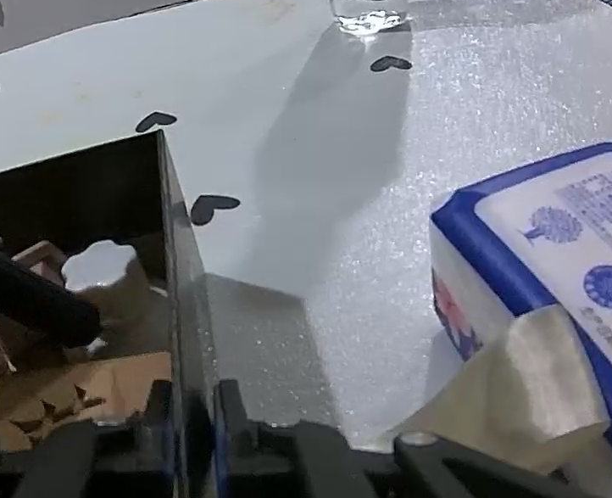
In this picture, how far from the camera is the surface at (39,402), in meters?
0.185 meters or so.
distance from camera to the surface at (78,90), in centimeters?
That's 45.0 centimeters.
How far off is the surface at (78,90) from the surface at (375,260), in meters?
About 0.306 meters.
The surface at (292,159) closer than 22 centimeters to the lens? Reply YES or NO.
NO
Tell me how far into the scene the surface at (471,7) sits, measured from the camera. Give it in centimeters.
About 46.4 centimeters from the camera.
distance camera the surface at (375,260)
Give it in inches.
Somewhere near 10.0 inches.
